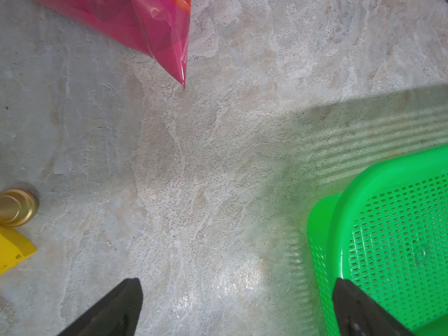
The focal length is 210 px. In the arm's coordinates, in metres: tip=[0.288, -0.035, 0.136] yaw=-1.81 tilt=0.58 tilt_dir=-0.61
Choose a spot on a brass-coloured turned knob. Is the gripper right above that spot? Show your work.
Brass-coloured turned knob: pixel (11, 210)
Where the gripper would land: (211, 226)
Offset right in the picture ~ -0.160 m
Offset up in the picture ~ 0.024 m
Picture right, in the arm's axes = (cos(yaw), sin(yaw)) = (cos(-1.81), sin(-1.81)) = (-0.237, -0.972)
Picture up, in the arm's axes = (-sin(yaw), cos(yaw)) = (0.972, -0.237)
Move = offset right * picture right + offset up * picture up = -0.160 * (-0.237, -0.972) + 0.024 * (0.972, -0.237) = (0.061, 0.150) m
Target = tip + move = (0.288, -0.035) + (0.061, 0.150) = (0.349, 0.115) m
Distance to move = sqrt(0.061**2 + 0.150**2) = 0.162 m
Lined up (within 0.02 m)? 0.162 >= 0.02, so no
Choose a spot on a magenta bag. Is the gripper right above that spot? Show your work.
Magenta bag: pixel (133, 6)
Where the gripper would land: (211, 226)
Offset right in the picture ~ -0.059 m
Offset up in the picture ~ 0.147 m
Picture right, in the arm's axes = (cos(yaw), sin(yaw)) = (cos(-1.81), sin(-1.81)) = (-0.237, -0.972)
Picture up, in the arm's axes = (-sin(yaw), cos(yaw)) = (0.972, -0.237)
Move = offset right * picture right + offset up * picture up = -0.059 * (-0.237, -0.972) + 0.147 * (0.972, -0.237) = (0.157, 0.023) m
Target = tip + move = (0.288, -0.035) + (0.157, 0.023) = (0.445, -0.012) m
Distance to move = sqrt(0.157**2 + 0.023**2) = 0.159 m
Lined up (within 0.02 m)? 0.159 >= 0.02, so no
